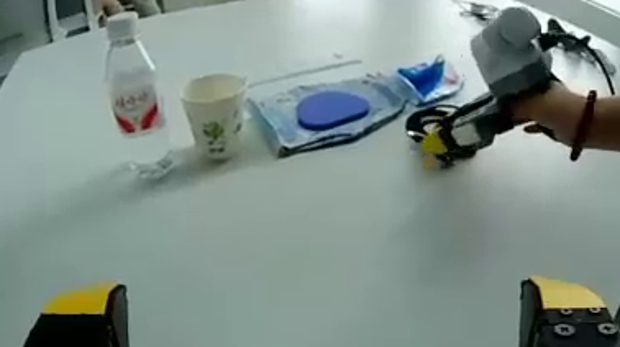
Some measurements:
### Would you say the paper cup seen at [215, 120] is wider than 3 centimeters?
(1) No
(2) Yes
(2) Yes

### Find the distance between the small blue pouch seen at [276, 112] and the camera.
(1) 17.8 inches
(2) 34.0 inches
(1) 17.8 inches

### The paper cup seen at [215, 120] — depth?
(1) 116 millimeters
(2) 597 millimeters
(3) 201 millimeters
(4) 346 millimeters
(4) 346 millimeters

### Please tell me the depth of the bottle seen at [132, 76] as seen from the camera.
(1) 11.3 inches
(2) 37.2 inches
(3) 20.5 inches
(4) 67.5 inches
(1) 11.3 inches

